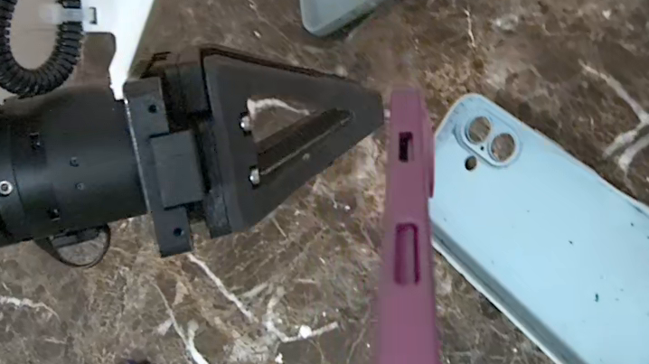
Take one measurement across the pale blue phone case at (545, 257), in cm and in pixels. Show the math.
Actual size ≈ 7.4 cm
Edge pixels: (505, 314), (602, 179)
Apparent size = √((602 - 505)² + (314 - 179)²) = 166 px
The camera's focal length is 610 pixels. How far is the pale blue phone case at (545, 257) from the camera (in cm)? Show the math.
Distance = focal length × actual size / apparent size = 610 × 7.4 / 166 = 27.2 cm
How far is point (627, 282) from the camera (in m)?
0.26
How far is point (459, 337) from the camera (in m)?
0.29
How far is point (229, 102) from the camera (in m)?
0.24
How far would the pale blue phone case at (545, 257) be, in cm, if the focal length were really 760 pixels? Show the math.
Distance = focal length × actual size / apparent size = 760 × 7.4 / 166 = 33.9 cm
